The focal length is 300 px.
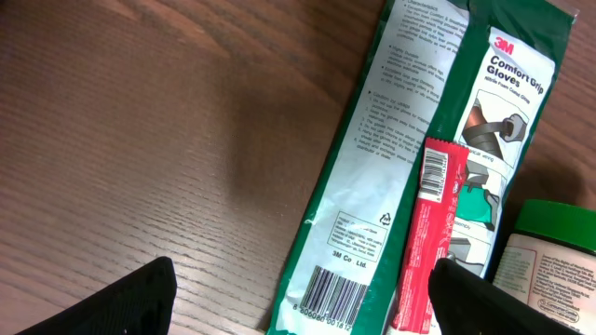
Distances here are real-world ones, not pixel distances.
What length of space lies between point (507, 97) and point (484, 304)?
0.618 ft

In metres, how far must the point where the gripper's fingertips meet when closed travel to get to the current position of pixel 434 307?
0.044

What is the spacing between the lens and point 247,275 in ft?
0.650

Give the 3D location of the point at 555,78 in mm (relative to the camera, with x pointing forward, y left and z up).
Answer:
(219, -187, 65)

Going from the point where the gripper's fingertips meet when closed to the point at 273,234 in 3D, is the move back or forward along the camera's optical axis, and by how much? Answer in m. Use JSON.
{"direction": "forward", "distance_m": 0.104}

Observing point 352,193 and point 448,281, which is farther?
point 352,193

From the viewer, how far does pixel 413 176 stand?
0.635 ft

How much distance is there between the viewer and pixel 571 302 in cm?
16.3

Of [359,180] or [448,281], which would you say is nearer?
[448,281]

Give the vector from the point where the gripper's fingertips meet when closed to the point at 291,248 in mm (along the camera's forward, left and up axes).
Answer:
(106, 5, -20)

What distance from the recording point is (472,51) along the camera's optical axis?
20.1cm

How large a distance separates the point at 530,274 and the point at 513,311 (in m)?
0.154

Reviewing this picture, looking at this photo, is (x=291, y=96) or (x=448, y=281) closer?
(x=448, y=281)

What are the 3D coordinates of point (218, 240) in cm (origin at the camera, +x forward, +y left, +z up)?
(19.5, 5.3, -4.7)

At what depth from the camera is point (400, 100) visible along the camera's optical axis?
19.4cm

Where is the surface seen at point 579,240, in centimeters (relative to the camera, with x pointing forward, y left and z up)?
(17.0, -15.9, -4.1)

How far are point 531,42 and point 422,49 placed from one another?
0.088 m

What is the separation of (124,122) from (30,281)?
111 millimetres

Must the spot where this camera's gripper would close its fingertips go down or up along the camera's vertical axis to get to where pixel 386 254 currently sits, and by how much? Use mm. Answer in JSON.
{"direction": "down", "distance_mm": 22}

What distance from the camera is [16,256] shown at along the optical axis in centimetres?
17.9

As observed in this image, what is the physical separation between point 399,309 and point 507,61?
18.3 cm

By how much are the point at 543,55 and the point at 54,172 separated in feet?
1.104

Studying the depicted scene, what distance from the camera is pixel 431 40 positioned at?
0.648ft

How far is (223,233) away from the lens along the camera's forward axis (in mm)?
195

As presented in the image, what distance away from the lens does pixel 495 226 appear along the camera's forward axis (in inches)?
8.14
